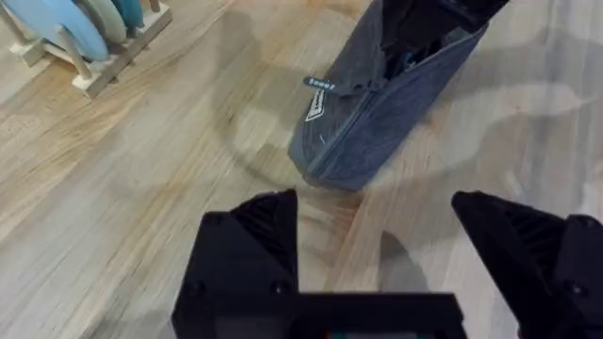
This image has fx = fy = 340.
How far does the spot at (243, 110) sit from the pouch at pixel (377, 123)? Roughly is fine.
134 millimetres

I'm trying to tell which is farther from the camera, the pouch at pixel (377, 123) or the spot at (402, 322).
the pouch at pixel (377, 123)

How far is the spot at (394, 70) to the spot at (402, 322)? Roughly is fine.
208 millimetres

